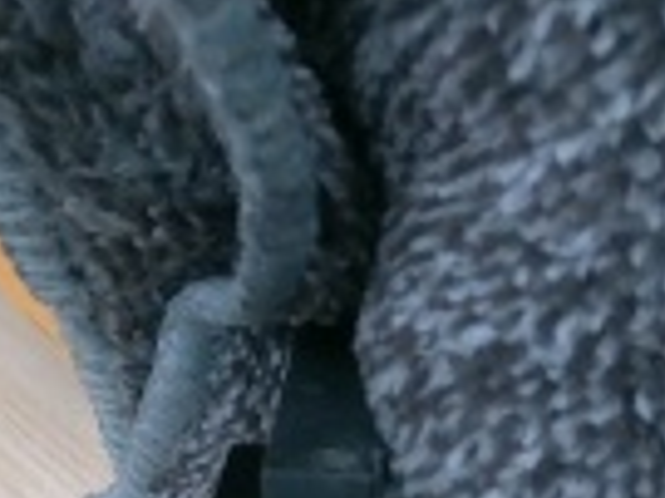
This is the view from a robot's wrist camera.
Query: farther from camera: the point at (608,27) or the point at (27,362)?
Result: the point at (27,362)
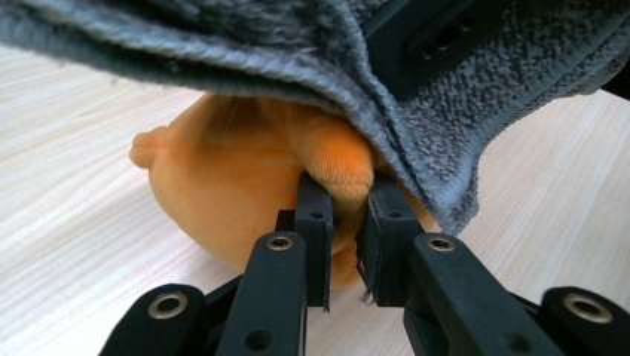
Query: farther from camera: the towel located at (312,51) or the toy located at (245,184)?
Result: the toy
